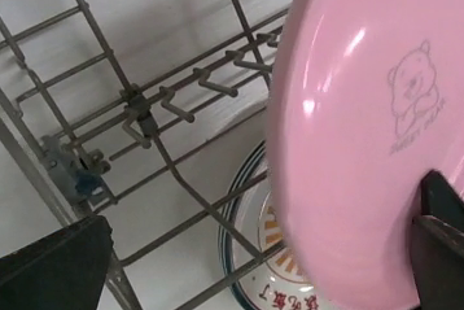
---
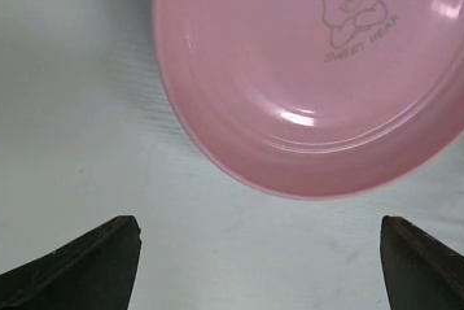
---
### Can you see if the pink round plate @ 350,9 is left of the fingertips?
No

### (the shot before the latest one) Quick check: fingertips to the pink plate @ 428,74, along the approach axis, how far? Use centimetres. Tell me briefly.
9.8 centimetres from the fingertips.

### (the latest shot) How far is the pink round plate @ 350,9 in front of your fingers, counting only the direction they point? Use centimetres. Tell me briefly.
13.9 centimetres more.

